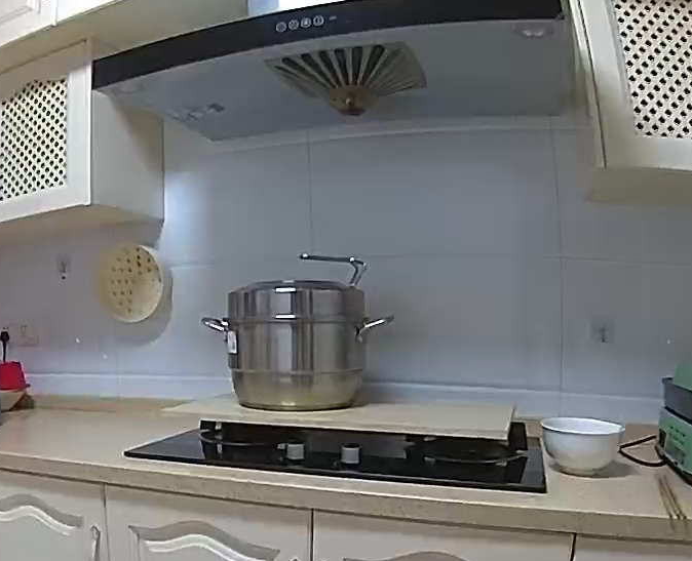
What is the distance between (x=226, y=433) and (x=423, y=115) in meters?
0.875

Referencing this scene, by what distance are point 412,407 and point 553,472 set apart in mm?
339

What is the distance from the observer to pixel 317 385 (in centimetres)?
118.6

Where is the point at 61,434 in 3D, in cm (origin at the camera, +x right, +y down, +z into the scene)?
(-65.2, 34.2, 131.6)

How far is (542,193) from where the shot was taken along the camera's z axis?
140.8 cm

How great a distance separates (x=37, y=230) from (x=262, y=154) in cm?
65.8

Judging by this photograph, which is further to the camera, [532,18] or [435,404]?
[435,404]

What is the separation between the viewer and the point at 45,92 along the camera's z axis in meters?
1.440

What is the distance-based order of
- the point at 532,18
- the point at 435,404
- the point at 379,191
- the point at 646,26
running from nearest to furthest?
1. the point at 532,18
2. the point at 646,26
3. the point at 435,404
4. the point at 379,191

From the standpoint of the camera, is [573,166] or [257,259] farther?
[257,259]

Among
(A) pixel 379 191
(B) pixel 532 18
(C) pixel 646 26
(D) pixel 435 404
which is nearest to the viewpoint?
(B) pixel 532 18

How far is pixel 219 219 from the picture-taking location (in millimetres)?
1635

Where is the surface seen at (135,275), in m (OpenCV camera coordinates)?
(-0.572, -0.025, 1.672)

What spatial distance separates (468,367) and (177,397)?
77.5 centimetres

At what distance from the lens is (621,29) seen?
3.520 feet

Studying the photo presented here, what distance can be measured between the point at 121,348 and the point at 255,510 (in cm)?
91.6

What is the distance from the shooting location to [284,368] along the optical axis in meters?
1.180

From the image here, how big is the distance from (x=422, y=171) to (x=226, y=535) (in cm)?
94.1

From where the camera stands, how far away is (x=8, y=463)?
1097mm

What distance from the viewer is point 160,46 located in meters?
1.128

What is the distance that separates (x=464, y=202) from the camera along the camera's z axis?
4.788 ft

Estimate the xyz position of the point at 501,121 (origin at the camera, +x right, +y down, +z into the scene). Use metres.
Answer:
(0.375, -0.385, 1.444)

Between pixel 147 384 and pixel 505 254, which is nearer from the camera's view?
pixel 505 254
